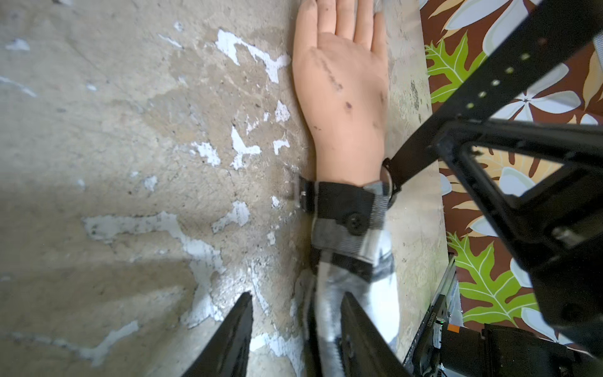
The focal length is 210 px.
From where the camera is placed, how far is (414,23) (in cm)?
49.6

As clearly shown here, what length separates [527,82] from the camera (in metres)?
0.088

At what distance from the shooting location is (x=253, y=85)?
136 mm

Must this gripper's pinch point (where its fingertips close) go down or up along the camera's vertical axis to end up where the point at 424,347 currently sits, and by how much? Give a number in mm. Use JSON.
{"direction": "down", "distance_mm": 179}

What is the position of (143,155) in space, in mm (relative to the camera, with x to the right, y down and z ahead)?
(-67, -12, 90)

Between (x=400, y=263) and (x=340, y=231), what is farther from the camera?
(x=400, y=263)

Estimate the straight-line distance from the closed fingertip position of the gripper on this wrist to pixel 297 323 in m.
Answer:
0.064

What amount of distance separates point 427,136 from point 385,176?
44 mm

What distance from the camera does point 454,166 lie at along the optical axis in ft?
0.371

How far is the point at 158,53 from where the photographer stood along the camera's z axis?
98 mm

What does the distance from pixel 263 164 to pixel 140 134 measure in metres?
0.065

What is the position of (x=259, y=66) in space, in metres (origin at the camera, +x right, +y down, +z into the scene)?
(-0.026, -0.074, 0.140)

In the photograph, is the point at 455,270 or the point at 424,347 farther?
the point at 455,270

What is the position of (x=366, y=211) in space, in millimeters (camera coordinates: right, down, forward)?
(44, 16, 136)

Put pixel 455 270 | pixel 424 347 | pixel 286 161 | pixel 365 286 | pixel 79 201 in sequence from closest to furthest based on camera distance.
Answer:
pixel 79 201
pixel 365 286
pixel 286 161
pixel 424 347
pixel 455 270

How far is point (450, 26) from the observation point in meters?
0.574

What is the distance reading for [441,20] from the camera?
58.8cm

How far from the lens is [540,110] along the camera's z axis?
472 mm

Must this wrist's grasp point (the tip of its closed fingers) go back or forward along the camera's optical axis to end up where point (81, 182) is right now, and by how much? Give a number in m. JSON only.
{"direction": "back", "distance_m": 0.019}

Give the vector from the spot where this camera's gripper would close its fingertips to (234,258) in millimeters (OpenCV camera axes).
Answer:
(-36, -13, 21)

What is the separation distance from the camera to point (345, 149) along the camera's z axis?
0.146m

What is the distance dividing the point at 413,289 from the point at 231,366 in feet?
1.132

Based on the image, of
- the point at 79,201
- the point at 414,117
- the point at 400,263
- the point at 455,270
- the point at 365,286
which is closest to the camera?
the point at 79,201

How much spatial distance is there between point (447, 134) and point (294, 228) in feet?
0.346

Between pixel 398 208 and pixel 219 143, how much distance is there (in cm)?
27.5

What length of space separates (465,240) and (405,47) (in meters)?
0.497

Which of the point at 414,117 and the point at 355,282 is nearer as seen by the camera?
the point at 355,282
